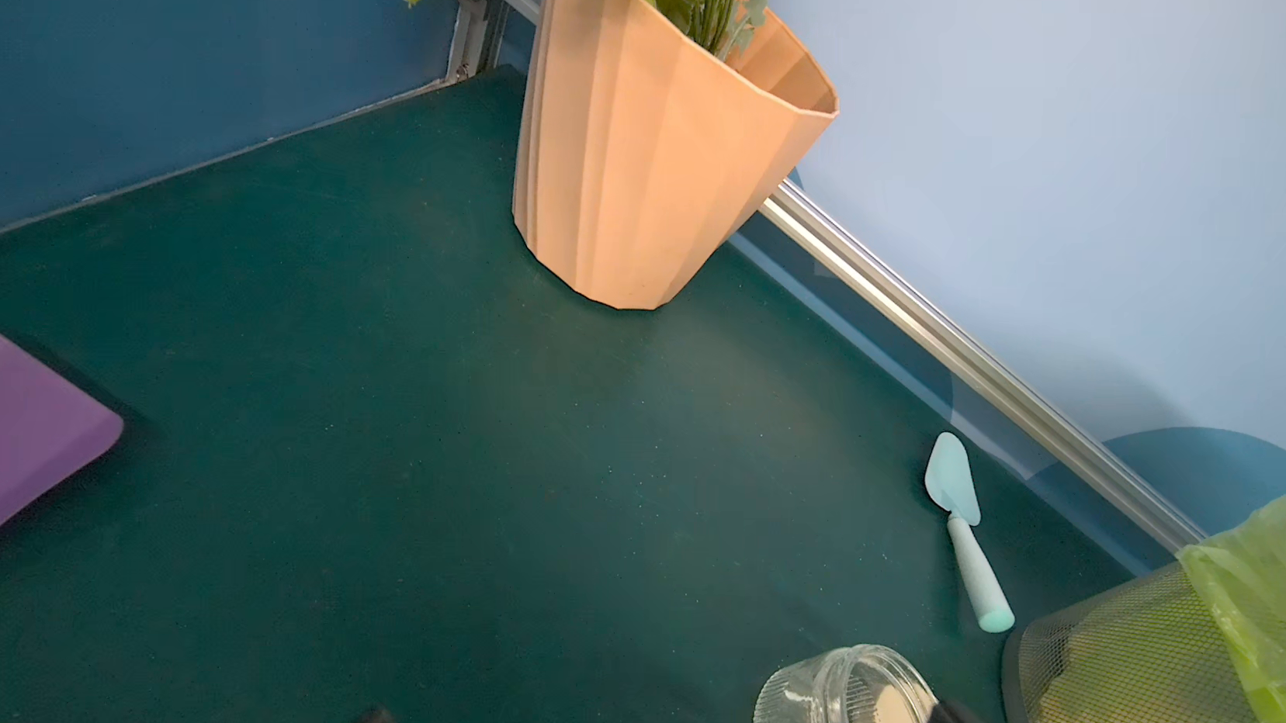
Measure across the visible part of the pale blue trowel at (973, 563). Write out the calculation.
True size ≈ 17.7 cm
Edge pixels: (937, 440), (993, 632)
Size in pixels = √((993 - 937)² + (632 - 440)²) = 200 px
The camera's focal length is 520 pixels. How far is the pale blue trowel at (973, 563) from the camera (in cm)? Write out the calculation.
Distance = focal length × true size / size in pixels = 520 × 17.7 / 200 = 46.0 cm
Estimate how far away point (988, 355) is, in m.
0.528
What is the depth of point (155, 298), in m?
0.243
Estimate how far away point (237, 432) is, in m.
0.231
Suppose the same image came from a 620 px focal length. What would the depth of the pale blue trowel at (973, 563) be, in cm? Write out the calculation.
Distance = focal length × true size / size in pixels = 620 × 17.7 / 200 = 54.9 cm
